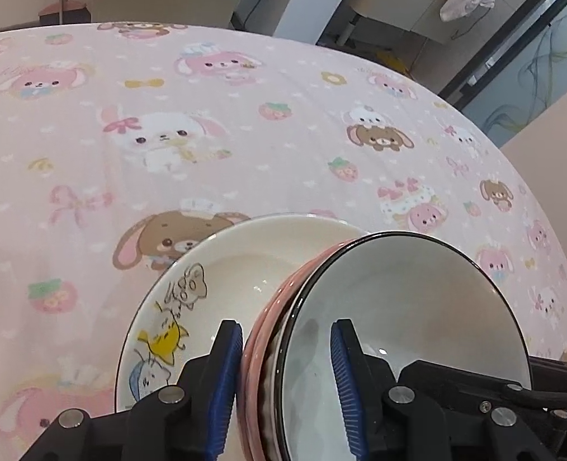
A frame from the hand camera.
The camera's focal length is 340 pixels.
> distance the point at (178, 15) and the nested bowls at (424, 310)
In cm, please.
124
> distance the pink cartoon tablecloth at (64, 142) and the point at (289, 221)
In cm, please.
18
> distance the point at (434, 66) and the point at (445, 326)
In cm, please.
231
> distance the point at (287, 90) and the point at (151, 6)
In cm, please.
96
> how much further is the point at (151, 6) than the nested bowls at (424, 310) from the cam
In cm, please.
77
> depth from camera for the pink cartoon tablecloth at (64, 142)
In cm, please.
21
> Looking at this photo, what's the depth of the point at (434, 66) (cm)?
193
